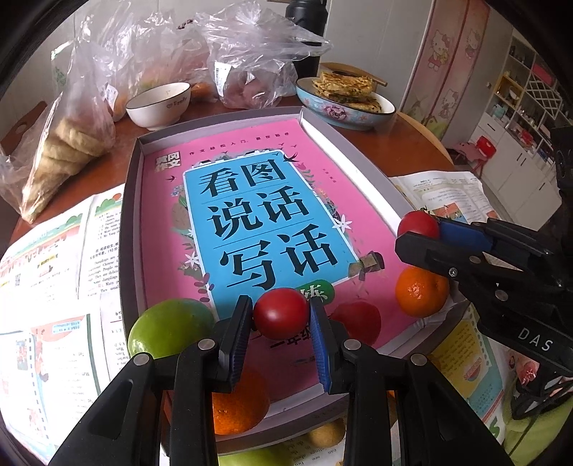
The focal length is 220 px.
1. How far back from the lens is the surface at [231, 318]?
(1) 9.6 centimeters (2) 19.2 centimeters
1
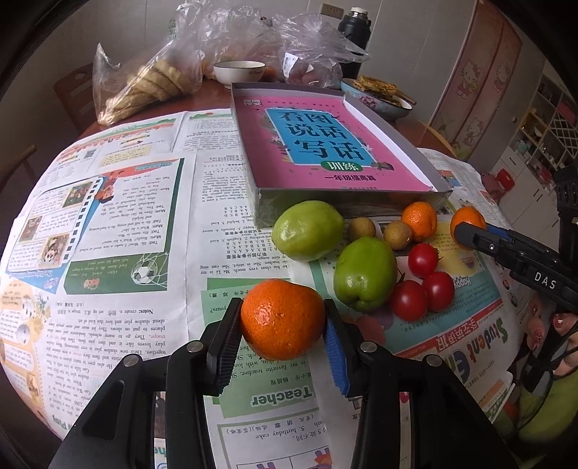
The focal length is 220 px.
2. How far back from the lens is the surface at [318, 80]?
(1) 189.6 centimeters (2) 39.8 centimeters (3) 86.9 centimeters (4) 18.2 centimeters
2
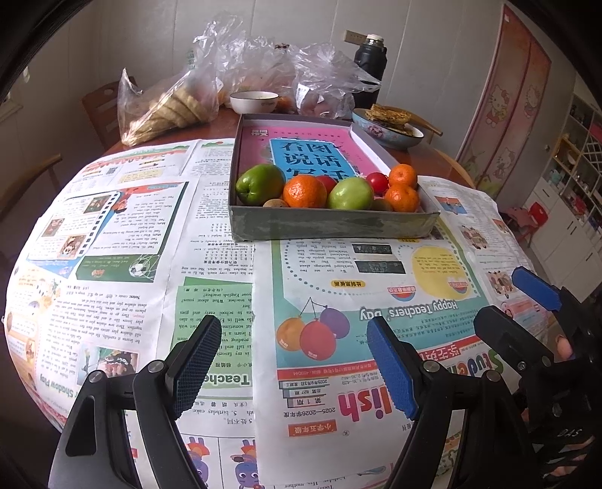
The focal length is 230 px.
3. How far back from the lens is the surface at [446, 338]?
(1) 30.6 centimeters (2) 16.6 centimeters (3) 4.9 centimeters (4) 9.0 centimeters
2
